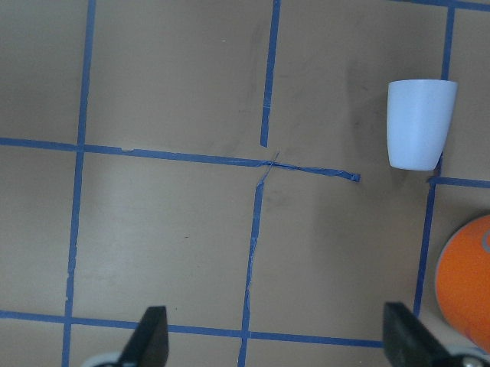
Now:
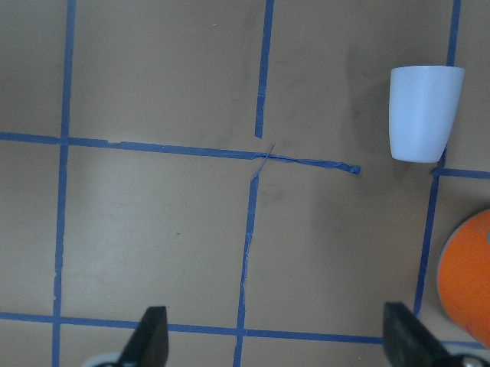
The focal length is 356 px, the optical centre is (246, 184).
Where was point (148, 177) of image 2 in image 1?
[159, 183]
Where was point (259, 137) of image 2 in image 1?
[265, 146]
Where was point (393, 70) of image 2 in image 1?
[390, 84]
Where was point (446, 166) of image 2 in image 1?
[442, 175]
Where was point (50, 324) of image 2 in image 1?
[62, 324]
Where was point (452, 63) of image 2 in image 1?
[446, 77]
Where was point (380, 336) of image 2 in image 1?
[381, 339]
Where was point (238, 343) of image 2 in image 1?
[243, 345]
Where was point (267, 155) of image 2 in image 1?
[272, 163]
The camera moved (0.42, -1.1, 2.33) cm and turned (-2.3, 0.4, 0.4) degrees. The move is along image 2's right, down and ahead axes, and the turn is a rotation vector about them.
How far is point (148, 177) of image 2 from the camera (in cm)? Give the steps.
In image 1: (159, 183)
Lens distortion: small
Corrected for the turn = (159, 183) rotated by (2.3, -0.4, -0.4) degrees = (156, 169)
Parallax in x = 156 - 148 = 8 px, too small to triangulate
Estimated depth ≈ 45.3 cm
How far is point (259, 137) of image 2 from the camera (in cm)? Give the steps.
In image 1: (265, 146)
Lens distortion: small
Corrected for the turn = (265, 146) rotated by (2.3, -0.4, -0.4) degrees = (262, 131)
Parallax in y = 131 - 137 = -6 px, too small to triangulate
Estimated depth ≈ 45.2 cm
